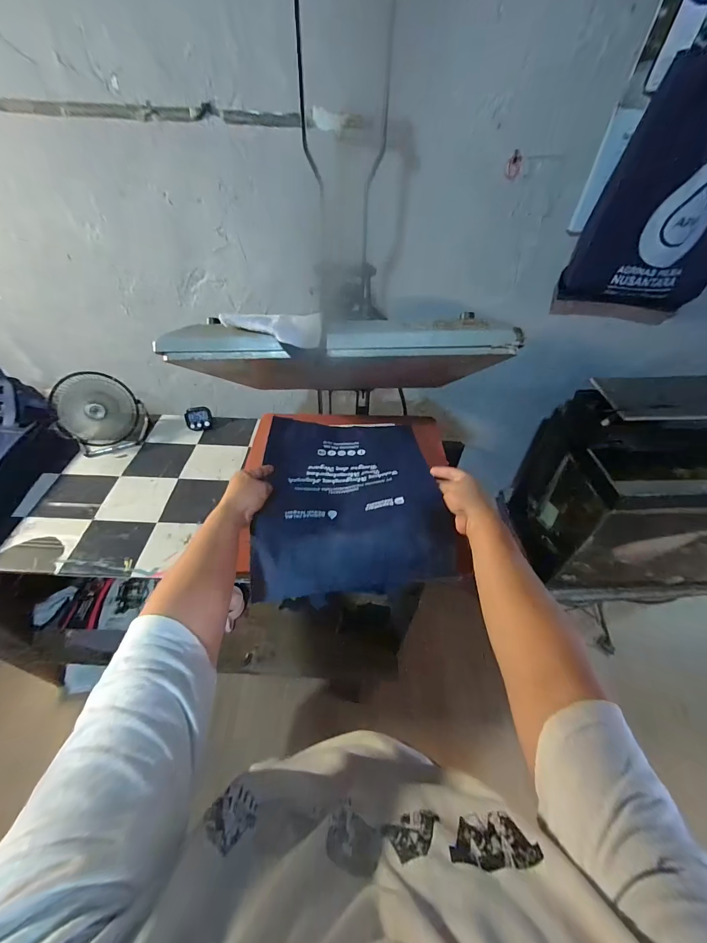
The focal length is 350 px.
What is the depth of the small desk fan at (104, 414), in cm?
86.3
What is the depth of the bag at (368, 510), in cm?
59.4
